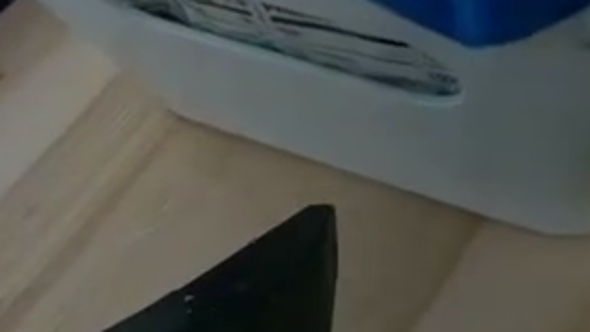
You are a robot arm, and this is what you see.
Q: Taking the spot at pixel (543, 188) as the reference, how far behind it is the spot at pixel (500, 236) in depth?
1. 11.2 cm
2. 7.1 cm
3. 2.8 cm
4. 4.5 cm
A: 3.
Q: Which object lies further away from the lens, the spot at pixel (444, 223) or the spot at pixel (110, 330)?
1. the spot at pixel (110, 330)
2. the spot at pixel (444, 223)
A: 2.
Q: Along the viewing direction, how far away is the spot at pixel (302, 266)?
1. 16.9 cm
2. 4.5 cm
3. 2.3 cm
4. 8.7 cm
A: 4.
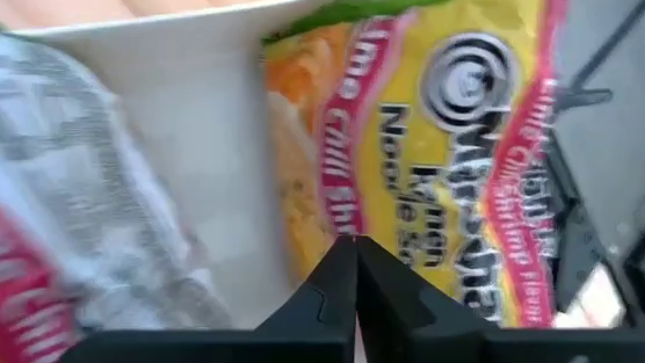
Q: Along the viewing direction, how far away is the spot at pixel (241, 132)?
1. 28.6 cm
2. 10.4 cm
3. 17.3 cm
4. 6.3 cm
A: 3.
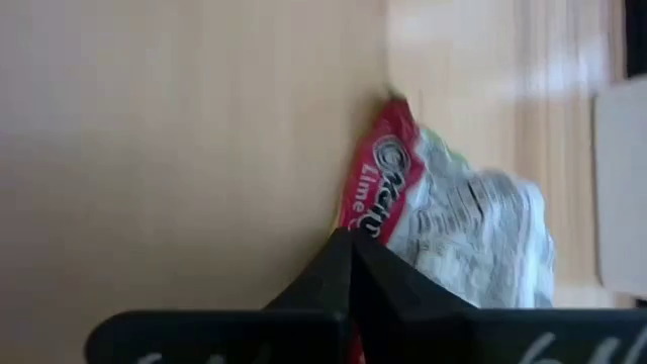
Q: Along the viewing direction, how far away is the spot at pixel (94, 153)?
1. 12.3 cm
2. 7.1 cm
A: 2.
